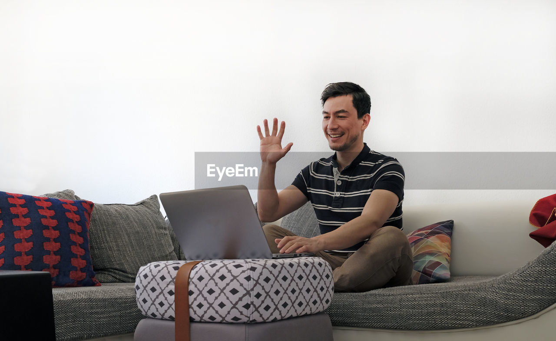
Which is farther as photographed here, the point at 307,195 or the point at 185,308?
the point at 307,195

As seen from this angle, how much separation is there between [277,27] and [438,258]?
1.55m

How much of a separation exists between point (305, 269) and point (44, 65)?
7.29 feet

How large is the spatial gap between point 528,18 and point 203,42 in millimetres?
1708

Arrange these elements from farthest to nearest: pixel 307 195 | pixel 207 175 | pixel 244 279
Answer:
pixel 207 175 → pixel 307 195 → pixel 244 279

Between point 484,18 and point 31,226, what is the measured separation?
2.24 metres

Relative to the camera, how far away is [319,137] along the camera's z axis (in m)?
2.66

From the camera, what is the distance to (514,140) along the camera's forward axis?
7.74 ft

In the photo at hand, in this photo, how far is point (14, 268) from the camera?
5.19ft

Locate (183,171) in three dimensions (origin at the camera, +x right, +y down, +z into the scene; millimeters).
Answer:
(-535, 7, 2762)

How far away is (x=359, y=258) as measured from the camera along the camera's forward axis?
1.59 meters

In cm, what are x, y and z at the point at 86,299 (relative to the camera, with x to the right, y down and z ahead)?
(-58, 39, 147)

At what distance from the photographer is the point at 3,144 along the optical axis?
2750mm

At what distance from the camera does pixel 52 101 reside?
2.78 metres

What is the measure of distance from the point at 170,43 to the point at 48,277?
2.01 meters

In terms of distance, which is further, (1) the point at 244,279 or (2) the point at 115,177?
(2) the point at 115,177

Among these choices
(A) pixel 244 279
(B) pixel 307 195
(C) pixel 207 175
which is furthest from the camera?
(C) pixel 207 175

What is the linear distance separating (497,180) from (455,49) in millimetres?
688

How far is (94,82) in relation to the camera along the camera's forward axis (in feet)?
9.17

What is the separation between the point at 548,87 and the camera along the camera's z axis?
234 cm

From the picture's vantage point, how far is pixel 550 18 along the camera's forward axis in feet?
7.82

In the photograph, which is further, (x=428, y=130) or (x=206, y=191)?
(x=428, y=130)

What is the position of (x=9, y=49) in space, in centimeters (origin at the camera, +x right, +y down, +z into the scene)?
(-153, -69, 278)
